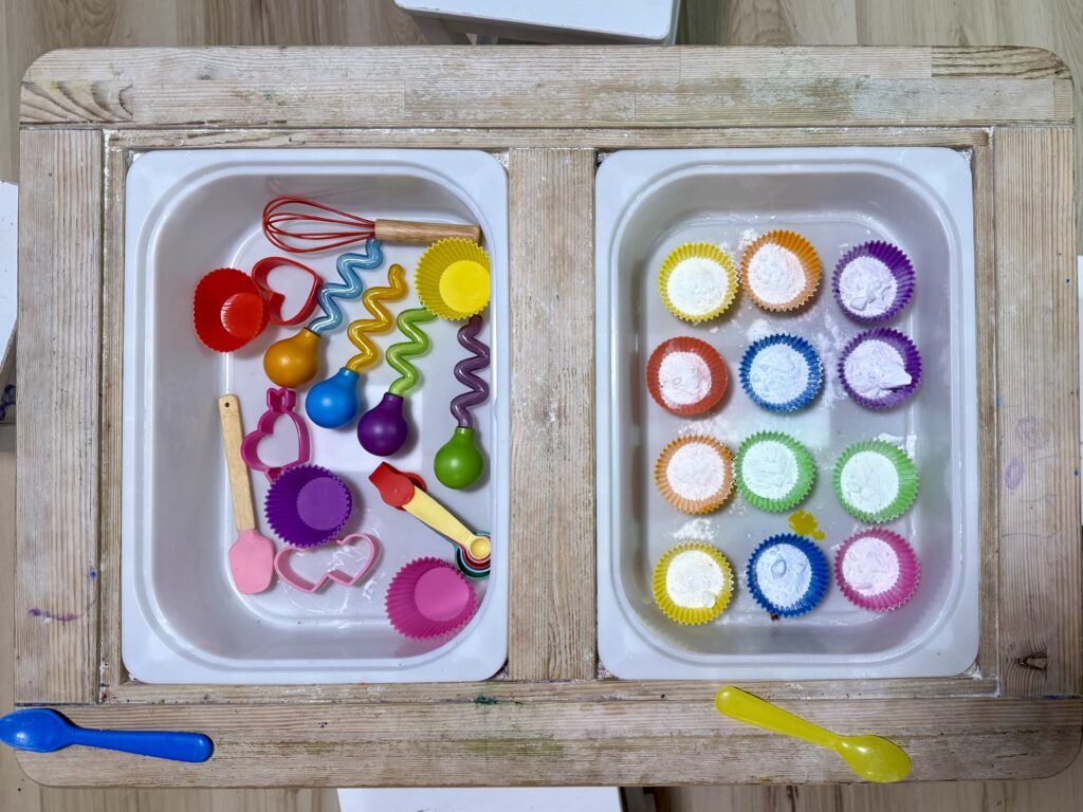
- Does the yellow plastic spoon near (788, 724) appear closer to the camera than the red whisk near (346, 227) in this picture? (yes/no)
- Yes.
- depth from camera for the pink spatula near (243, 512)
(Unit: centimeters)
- About 83.5 cm.
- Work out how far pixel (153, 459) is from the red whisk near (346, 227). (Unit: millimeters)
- About 255 mm.
